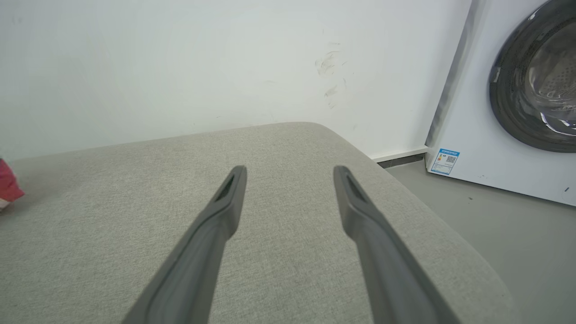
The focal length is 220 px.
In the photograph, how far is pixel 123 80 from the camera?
530 mm

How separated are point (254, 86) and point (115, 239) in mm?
506

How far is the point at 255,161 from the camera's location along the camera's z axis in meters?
0.367

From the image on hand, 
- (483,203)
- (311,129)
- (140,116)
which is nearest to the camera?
(311,129)

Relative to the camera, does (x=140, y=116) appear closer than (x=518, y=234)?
Yes

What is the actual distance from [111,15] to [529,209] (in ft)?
4.575

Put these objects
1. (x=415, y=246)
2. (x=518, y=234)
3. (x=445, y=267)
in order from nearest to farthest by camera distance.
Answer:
(x=445, y=267) < (x=415, y=246) < (x=518, y=234)

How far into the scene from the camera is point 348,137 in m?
0.824

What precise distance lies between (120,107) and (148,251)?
49.2cm

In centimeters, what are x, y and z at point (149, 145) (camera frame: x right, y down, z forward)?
(-27.1, -3.1, 43.2)

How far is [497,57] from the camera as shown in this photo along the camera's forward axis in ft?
2.141

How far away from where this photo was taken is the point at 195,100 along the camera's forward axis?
1.971 ft

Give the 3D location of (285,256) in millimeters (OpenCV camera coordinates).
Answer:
(-1, 100, 228)

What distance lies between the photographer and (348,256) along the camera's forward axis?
9.12 inches

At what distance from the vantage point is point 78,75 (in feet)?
1.636

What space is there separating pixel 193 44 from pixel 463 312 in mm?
677

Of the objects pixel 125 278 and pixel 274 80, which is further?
pixel 274 80

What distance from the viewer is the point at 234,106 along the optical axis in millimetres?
640

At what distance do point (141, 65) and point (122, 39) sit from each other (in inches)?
2.52

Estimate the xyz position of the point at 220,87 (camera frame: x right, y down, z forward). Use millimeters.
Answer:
(-183, -201, 605)

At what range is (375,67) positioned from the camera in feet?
2.406

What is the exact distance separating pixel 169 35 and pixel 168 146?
29.5cm
